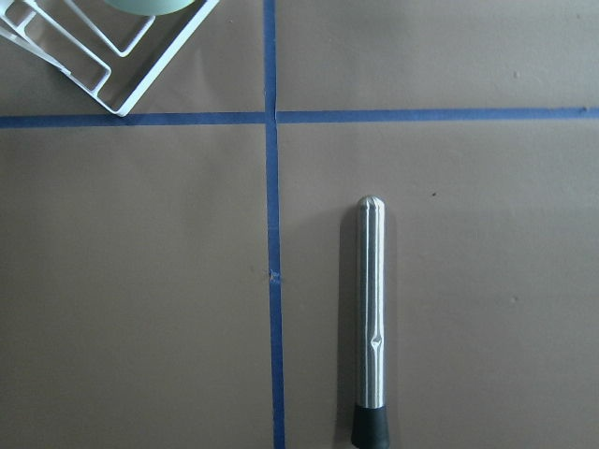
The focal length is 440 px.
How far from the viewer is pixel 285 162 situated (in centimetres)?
36.4

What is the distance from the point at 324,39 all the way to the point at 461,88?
122mm

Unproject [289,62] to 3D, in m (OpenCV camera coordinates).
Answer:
(-0.008, -0.136, 0.360)

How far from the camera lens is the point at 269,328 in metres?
0.372

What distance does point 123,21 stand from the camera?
353mm

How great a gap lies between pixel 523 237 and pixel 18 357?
0.443 m

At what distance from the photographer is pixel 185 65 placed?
14.11 inches

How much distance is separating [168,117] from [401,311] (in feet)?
0.837

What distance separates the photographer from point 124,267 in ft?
1.203

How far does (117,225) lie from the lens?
365mm

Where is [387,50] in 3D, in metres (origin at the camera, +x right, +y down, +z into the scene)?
(0.072, -0.146, 0.361)

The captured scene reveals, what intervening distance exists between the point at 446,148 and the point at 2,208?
375 millimetres

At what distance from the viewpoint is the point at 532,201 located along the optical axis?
37.0 centimetres

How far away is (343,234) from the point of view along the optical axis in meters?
0.368

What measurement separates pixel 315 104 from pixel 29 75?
0.777 feet

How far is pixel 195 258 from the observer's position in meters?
0.367

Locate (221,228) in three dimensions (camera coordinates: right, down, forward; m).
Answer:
(-0.066, 0.001, 0.367)

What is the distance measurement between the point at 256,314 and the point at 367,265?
10.3 centimetres
